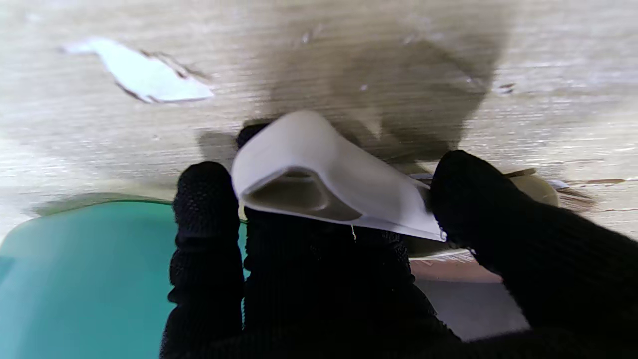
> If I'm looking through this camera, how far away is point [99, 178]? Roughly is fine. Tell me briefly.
11 cm, roughly.
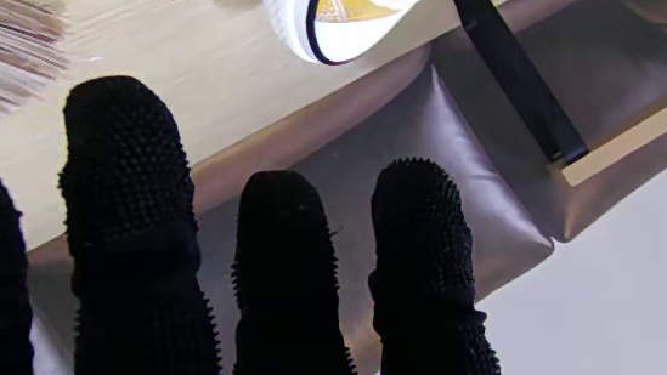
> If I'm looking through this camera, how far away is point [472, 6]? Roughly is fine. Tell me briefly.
45 cm, roughly.
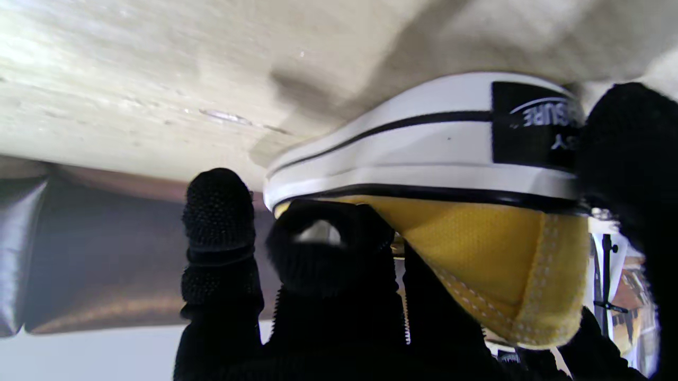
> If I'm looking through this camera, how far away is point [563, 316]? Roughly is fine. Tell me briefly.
8 cm, roughly.
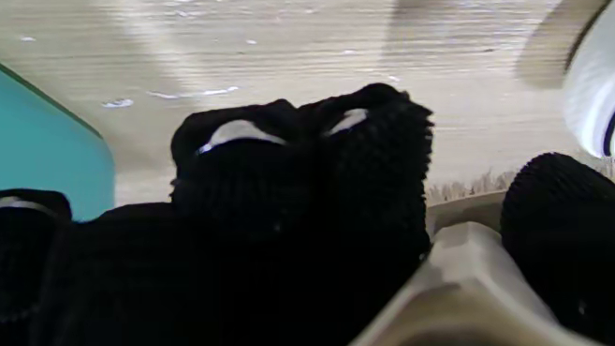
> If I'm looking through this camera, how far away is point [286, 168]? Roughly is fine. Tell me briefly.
9 cm, roughly.
